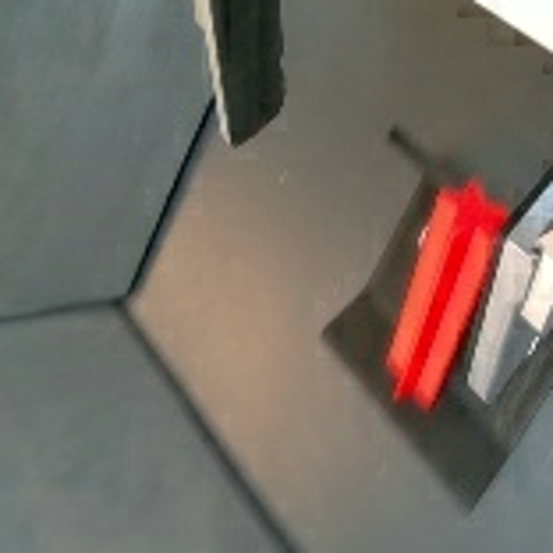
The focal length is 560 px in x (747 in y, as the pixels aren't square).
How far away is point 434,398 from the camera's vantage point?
1.025ft

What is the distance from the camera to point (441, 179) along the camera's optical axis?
0.284 meters

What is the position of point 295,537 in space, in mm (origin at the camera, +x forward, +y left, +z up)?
(391, -14, -141)

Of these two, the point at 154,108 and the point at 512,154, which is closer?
the point at 512,154

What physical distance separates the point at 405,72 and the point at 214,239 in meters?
0.173

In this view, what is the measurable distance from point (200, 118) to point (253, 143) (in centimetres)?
4.7

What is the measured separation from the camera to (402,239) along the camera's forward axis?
349mm

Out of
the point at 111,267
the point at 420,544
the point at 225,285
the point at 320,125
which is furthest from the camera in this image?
the point at 111,267

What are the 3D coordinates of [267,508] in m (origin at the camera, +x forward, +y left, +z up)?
(0.405, 0.006, -0.129)

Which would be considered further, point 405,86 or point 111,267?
point 111,267

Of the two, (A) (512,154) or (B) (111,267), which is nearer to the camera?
(A) (512,154)

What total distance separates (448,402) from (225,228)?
0.655 feet

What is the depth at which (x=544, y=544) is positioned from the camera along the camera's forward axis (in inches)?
11.83

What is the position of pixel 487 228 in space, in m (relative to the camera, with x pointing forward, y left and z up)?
(0.250, -0.098, 0.017)

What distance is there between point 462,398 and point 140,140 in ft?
0.921

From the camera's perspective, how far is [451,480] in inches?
11.67

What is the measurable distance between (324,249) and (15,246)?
0.831ft

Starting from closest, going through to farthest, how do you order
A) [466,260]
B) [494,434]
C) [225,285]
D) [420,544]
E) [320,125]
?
[466,260] < [494,434] < [420,544] < [320,125] < [225,285]

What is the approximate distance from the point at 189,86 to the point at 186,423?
0.193m

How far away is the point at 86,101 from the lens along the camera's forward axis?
1.422 ft

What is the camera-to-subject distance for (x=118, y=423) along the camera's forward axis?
1.434ft

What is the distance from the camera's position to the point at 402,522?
348 millimetres

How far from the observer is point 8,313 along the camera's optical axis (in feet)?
1.581
